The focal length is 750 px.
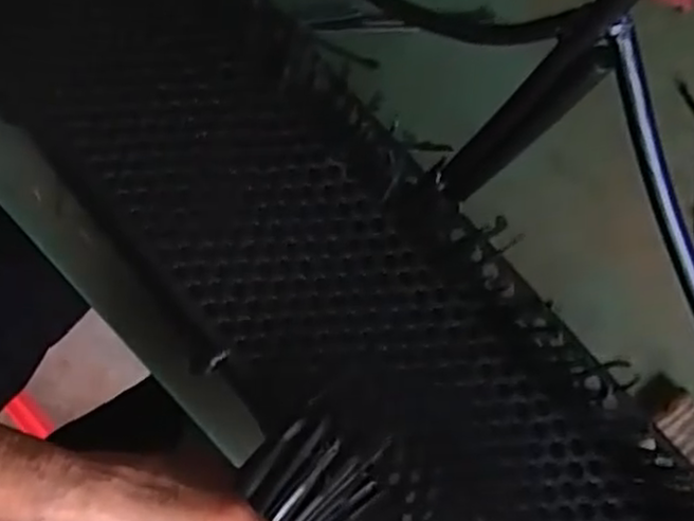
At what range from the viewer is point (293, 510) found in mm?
319

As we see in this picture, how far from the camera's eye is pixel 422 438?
1.199 feet

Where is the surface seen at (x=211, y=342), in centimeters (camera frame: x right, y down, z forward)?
(-6.7, 4.0, 35.5)

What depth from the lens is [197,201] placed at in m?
0.374

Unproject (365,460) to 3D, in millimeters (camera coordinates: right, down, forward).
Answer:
(5, 87, 333)

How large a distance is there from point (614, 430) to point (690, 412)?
0.382 feet

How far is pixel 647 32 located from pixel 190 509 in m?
0.423

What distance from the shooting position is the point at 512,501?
1.223 feet

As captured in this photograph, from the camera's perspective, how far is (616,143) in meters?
0.485

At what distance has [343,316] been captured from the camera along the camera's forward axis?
0.373 m

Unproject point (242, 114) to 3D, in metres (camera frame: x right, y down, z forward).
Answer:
(-0.056, -0.075, 0.387)

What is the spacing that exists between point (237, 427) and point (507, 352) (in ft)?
0.478

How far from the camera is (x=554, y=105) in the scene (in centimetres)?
31.4

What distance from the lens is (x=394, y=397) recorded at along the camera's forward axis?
0.368 metres

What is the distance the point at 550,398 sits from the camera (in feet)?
1.274

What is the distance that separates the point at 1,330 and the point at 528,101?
15.41 inches
